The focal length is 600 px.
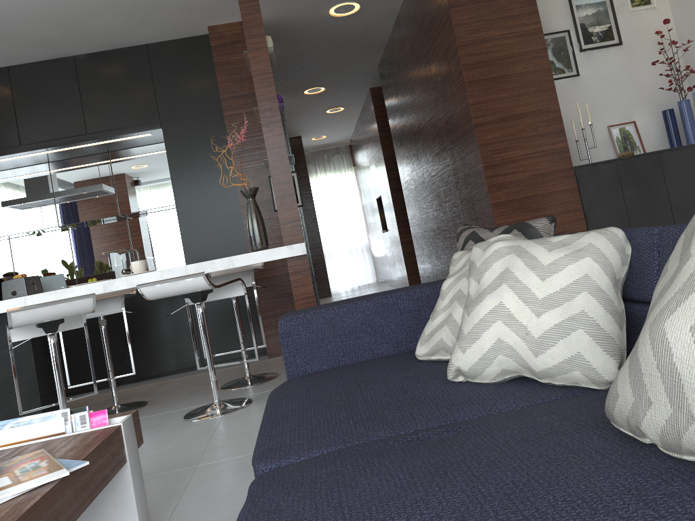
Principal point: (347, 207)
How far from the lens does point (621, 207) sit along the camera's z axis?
3.70 m

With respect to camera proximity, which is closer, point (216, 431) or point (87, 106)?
point (216, 431)

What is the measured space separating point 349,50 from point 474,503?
17.5 feet

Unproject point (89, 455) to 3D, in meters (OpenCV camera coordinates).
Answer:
(-0.59, 0.57, 1.38)

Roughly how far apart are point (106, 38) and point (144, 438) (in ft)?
9.77

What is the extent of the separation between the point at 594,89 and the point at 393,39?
76.3 inches

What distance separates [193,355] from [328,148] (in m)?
6.54

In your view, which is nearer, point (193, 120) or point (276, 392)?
point (276, 392)

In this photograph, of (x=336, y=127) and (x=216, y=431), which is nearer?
(x=216, y=431)

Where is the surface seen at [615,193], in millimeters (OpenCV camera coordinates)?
(1653, -87, 3702)

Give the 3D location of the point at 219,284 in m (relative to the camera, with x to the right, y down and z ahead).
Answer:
(-0.64, 0.39, 2.98)

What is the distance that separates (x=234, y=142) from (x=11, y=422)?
10.1 feet

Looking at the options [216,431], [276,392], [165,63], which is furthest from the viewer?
[165,63]

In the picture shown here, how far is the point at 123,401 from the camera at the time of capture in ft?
12.6

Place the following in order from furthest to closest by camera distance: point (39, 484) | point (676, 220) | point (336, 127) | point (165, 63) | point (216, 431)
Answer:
point (336, 127)
point (165, 63)
point (676, 220)
point (216, 431)
point (39, 484)

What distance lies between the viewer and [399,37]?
5.20 metres

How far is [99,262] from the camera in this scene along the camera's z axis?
17.0ft

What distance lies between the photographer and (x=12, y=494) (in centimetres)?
115

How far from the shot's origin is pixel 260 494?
106 centimetres

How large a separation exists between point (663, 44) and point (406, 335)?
128 inches

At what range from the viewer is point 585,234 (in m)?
1.42

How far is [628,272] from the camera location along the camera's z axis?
4.50 feet

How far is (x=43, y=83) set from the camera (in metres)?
4.60
